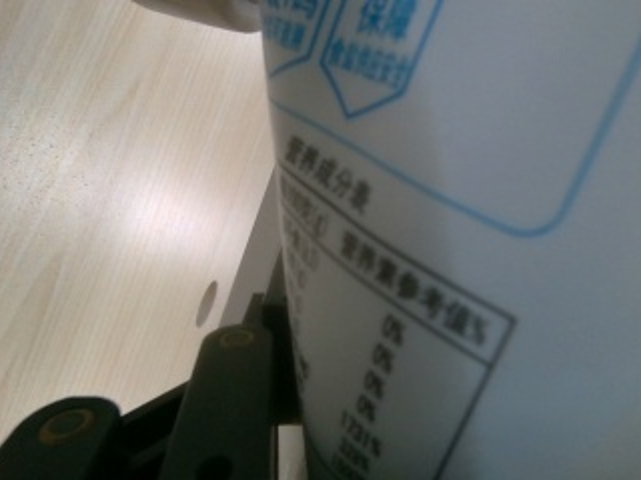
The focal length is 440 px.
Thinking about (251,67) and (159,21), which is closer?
(159,21)

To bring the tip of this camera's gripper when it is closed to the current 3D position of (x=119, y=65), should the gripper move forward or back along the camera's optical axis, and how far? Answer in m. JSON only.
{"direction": "forward", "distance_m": 0.076}

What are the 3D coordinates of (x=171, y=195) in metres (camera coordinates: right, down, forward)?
(-0.094, -0.028, 0.278)

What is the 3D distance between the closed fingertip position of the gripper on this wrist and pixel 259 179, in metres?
0.38

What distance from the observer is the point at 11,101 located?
142 millimetres

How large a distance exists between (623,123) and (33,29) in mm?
166

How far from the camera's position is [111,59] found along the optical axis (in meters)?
0.18

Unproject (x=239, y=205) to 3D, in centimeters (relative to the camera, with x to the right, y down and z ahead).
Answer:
(-8.0, -3.5, 43.5)

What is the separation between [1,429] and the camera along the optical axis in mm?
186

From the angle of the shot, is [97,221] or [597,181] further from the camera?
[97,221]

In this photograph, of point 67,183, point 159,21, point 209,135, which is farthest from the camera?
point 209,135

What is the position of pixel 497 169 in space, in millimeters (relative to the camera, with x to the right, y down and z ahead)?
(21, -8, 50)

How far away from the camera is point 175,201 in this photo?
28.7 cm

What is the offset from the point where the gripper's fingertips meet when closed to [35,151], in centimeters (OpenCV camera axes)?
(-11.5, -3.8, 4.6)

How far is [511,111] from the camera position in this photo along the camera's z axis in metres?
0.05

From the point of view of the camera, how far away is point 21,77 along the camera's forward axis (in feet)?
0.47

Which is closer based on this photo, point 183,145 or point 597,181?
point 597,181

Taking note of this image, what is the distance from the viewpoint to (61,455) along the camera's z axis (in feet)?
0.20

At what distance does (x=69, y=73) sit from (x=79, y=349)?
13.8 cm

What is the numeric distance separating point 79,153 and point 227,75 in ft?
0.50

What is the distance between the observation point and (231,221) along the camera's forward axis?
1.394 ft

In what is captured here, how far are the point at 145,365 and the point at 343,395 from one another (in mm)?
297

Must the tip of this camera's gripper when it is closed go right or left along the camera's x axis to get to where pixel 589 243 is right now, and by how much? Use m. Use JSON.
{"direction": "right", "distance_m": 0.018}

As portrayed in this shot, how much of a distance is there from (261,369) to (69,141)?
0.14 m

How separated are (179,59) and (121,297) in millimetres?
137

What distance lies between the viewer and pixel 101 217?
211 mm

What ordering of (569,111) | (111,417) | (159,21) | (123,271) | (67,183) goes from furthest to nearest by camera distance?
(123,271)
(159,21)
(67,183)
(111,417)
(569,111)
